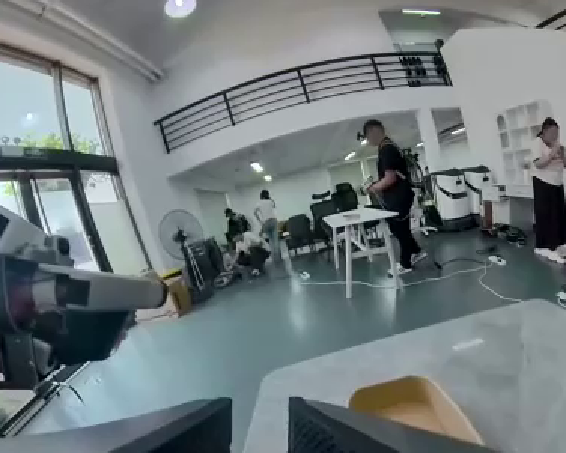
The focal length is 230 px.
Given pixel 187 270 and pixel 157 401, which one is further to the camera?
pixel 187 270

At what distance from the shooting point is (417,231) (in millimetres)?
4034

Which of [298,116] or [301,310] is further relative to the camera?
[298,116]

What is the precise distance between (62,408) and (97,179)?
3.133 meters

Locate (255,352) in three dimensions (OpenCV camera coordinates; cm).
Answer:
(-20.0, 93.3, 150.5)

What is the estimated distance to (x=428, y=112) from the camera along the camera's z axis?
4.007 meters

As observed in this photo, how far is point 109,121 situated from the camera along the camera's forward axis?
3.308 m

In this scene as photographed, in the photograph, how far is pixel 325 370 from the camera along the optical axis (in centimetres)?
30.9

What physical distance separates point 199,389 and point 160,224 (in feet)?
8.081

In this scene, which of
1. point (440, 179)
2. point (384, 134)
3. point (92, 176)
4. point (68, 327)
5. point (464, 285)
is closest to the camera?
point (68, 327)

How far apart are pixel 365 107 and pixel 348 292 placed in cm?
356.4

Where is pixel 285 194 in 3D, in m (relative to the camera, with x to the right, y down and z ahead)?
(0.089, -1.188, 8.745)

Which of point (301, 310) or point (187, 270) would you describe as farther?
point (187, 270)

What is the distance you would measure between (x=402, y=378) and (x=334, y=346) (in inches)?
52.76

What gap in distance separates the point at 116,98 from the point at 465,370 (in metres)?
5.047

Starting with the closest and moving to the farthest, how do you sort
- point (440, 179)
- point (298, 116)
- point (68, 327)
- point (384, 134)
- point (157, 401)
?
point (68, 327)
point (157, 401)
point (384, 134)
point (440, 179)
point (298, 116)

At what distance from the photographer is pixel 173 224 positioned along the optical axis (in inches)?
122.67

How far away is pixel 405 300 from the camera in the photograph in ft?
5.869

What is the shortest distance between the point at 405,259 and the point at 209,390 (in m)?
2.335

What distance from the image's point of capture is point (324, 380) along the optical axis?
0.953ft

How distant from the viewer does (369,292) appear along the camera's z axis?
2.089 metres

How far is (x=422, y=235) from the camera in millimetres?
3712

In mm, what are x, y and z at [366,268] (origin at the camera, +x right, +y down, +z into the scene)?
(1066, 499, 2801)
